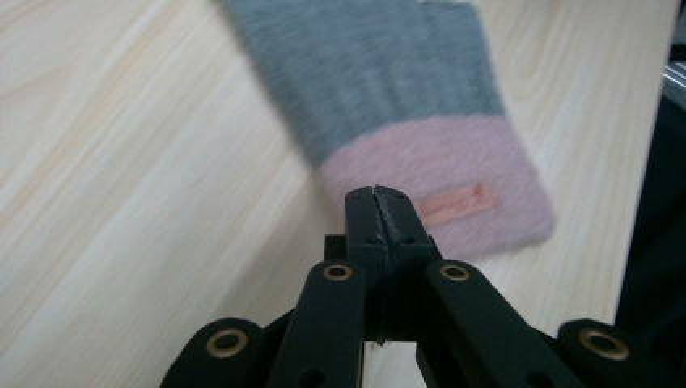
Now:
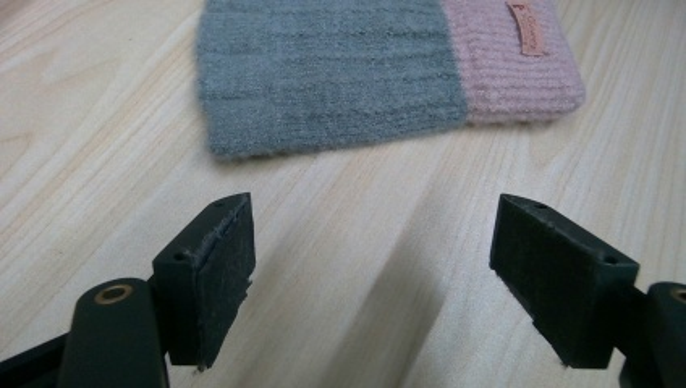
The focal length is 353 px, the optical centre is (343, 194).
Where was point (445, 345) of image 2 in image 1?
hidden
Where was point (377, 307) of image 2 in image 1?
hidden
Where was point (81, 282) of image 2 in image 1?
[56, 306]
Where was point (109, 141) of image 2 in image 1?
[68, 159]
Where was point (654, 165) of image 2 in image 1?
[606, 156]
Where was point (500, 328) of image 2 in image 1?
hidden
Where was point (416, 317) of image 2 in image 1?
hidden
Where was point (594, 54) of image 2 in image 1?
[558, 42]
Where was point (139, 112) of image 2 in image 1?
[98, 126]
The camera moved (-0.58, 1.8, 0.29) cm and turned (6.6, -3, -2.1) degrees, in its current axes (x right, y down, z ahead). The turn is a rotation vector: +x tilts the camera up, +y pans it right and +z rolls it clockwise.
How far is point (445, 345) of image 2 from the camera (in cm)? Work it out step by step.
In image 1: hidden, so can't triangulate
Depth ~ 11.4 cm
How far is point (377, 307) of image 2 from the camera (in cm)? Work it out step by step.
In image 1: hidden, so can't triangulate
Depth ~ 11.6 cm
